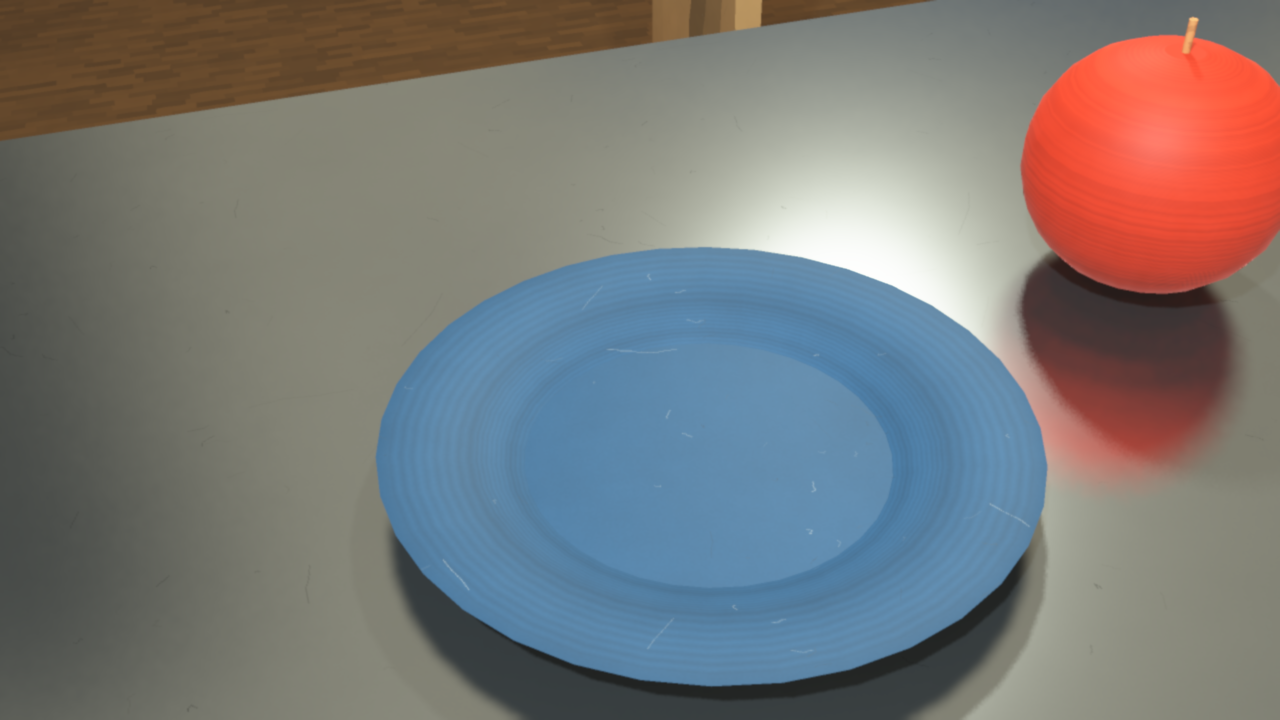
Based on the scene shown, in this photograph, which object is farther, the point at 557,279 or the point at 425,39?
the point at 425,39

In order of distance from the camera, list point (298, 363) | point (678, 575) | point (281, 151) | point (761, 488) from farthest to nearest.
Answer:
point (281, 151) > point (298, 363) > point (761, 488) > point (678, 575)

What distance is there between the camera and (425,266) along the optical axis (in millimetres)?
450

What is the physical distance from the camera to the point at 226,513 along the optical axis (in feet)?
1.17

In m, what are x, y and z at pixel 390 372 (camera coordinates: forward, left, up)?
(0.404, 0.075, -0.004)

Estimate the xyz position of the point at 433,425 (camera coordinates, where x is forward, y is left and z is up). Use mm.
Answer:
(365, 56, -18)

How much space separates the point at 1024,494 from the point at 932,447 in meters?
0.03

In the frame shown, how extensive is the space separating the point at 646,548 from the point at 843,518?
0.170ft

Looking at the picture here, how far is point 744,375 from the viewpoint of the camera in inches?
15.53

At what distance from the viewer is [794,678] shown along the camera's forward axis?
292mm

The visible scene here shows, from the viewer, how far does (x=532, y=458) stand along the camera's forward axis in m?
0.37

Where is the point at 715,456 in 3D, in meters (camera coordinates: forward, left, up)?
(0.366, -0.021, -0.026)

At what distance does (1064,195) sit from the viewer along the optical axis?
40.5cm

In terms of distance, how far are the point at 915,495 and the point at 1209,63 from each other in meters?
0.16

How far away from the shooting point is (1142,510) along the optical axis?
1.159ft

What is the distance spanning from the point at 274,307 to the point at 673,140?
0.17 meters

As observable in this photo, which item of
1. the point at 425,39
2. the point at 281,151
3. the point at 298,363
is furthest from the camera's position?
the point at 425,39

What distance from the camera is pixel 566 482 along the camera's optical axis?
35.8cm

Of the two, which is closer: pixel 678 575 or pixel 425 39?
pixel 678 575

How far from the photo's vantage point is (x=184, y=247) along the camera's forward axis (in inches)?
18.17

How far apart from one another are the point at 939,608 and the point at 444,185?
26.3cm

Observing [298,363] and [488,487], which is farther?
[298,363]

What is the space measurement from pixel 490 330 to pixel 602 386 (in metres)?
0.04
